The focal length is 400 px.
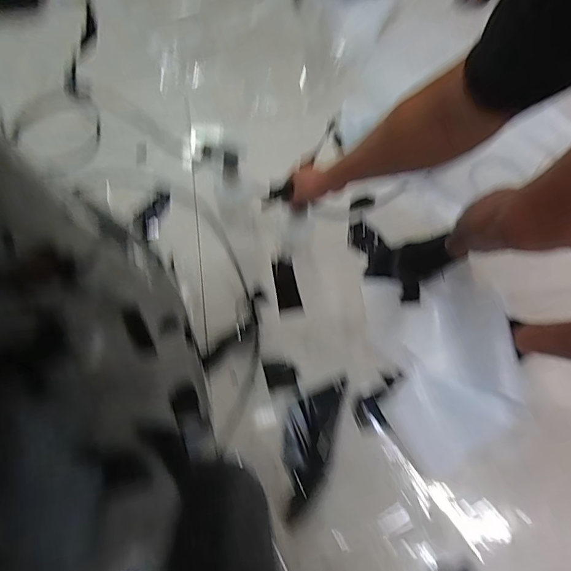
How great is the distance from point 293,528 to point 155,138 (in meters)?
1.040

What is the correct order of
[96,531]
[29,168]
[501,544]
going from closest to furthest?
[96,531]
[501,544]
[29,168]

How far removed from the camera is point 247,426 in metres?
0.879

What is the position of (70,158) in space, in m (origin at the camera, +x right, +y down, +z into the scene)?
(-0.562, -0.331, 1.037)

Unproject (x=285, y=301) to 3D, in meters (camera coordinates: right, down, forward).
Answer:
(-0.001, 0.037, 0.948)

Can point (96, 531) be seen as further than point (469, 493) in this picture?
No

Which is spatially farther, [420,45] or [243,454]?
[420,45]

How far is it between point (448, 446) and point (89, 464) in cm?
72.6

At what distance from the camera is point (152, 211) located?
40.19 inches

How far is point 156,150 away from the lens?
1.098 meters

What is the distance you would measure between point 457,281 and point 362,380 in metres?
0.331

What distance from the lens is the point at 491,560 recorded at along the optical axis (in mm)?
828

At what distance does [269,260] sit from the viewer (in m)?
0.963

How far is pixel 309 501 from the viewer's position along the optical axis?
0.856 m

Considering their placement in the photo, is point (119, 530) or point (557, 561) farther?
point (557, 561)

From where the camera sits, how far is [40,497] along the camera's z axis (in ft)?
1.577

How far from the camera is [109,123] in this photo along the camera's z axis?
1.051 m

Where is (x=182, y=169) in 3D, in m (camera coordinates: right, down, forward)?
(-0.276, -0.311, 1.067)

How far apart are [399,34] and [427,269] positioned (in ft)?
2.376

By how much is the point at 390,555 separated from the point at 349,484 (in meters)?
0.160

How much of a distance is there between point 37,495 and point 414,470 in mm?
729

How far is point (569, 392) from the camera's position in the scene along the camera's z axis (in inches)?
33.47

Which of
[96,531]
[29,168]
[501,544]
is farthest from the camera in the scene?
[29,168]
